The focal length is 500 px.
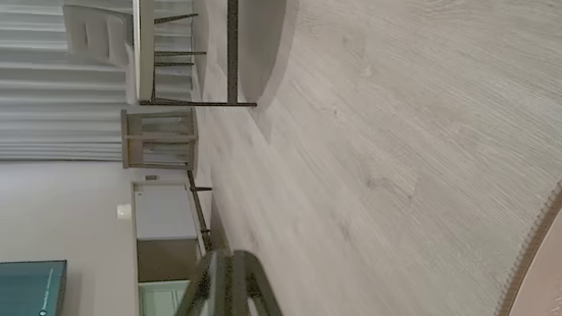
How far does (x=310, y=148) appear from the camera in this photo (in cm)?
143.2

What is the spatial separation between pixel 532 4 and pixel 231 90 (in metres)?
1.456

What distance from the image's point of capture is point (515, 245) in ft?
2.267

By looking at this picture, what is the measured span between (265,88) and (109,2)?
2.703 meters

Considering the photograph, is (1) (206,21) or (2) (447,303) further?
(1) (206,21)

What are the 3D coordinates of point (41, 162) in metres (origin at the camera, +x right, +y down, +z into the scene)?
(-2.133, 0.040, 4.276)

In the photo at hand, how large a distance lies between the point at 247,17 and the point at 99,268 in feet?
6.204

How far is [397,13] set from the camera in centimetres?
98.3

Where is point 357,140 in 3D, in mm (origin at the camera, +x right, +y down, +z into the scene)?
(167, -38, 1156)

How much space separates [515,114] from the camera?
0.694 m

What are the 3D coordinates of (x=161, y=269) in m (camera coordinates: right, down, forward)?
(-0.625, 0.586, 2.554)

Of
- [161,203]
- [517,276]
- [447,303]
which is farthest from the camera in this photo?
[161,203]

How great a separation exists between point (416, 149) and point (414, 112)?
65mm

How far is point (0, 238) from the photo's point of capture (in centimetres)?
325.1

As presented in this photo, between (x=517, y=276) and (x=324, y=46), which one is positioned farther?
(x=324, y=46)

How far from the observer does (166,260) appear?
255.0 centimetres

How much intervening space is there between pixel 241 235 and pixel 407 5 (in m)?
1.614

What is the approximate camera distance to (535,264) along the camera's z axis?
482 mm

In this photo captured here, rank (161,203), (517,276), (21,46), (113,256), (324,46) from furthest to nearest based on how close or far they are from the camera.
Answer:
(21,46) > (113,256) > (161,203) > (324,46) > (517,276)

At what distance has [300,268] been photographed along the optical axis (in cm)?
154.3

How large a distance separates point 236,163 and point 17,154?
108.22 inches

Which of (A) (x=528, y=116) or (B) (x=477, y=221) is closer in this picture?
(A) (x=528, y=116)

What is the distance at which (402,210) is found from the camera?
3.189ft
